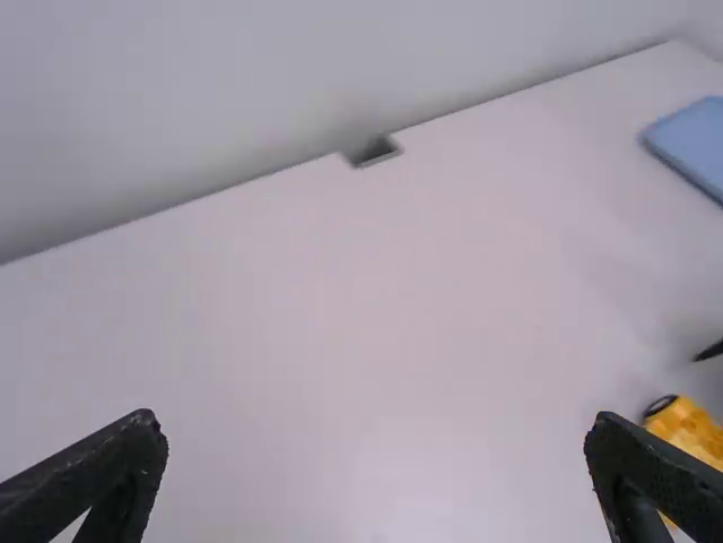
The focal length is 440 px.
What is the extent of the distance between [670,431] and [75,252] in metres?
0.452

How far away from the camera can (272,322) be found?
0.321 meters

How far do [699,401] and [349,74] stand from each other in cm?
41.5

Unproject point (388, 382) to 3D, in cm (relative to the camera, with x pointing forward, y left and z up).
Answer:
(31.4, -1.2, -7.6)

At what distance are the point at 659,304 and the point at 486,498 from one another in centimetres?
26.7

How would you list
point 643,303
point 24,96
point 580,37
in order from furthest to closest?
point 580,37, point 643,303, point 24,96

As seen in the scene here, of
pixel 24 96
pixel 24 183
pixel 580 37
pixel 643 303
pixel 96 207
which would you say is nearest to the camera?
pixel 24 96

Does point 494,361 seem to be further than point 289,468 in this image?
Yes

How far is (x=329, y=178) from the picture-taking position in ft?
1.375

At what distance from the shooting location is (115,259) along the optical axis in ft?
1.061

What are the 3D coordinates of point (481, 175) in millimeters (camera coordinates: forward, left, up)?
(469, -117, 106)

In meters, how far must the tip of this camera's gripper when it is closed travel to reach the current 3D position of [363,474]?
0.202

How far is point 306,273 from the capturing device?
0.352 meters

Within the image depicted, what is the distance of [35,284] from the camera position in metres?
0.299

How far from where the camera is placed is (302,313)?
1.084ft

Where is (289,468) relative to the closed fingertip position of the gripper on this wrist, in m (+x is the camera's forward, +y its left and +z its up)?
(0.173, 0.050, -0.083)

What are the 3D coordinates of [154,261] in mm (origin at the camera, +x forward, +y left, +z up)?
(329, 163, 10)

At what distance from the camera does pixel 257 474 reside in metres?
0.262

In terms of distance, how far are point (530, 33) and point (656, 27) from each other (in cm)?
38.3

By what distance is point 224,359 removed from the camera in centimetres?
29.8

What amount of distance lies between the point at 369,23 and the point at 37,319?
0.341 metres

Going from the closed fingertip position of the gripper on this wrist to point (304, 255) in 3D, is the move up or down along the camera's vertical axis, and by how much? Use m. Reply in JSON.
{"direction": "up", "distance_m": 0.051}

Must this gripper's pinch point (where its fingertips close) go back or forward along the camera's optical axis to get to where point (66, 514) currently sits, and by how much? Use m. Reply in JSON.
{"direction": "back", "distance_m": 0.029}

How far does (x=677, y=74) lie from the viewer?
734 mm

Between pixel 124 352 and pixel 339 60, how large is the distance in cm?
29.3

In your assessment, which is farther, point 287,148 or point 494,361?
point 287,148

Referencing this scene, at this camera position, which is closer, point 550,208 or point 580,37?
point 550,208
